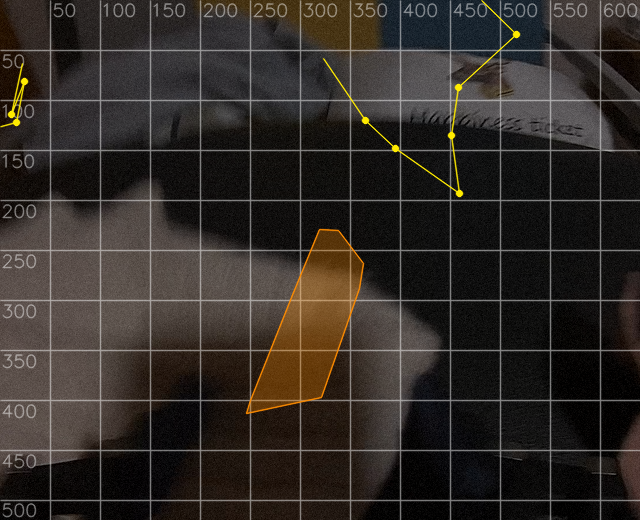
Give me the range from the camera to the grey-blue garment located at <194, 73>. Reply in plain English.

51.5 cm from the camera.

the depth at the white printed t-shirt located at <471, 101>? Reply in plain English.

Looks like 44.5 cm.

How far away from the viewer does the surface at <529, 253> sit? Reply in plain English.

I'd estimate 17.9 cm.

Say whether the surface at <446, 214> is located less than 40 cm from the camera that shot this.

Yep.

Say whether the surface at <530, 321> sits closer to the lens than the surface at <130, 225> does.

Yep.

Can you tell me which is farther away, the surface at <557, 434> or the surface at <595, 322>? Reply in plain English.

The surface at <595, 322> is further away.

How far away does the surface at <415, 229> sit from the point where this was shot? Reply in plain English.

It's 19.7 cm away.

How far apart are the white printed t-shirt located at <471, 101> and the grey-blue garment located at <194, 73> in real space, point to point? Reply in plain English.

It comes to 44.1 cm.

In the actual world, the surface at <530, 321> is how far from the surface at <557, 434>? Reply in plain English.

5.8 cm or so.

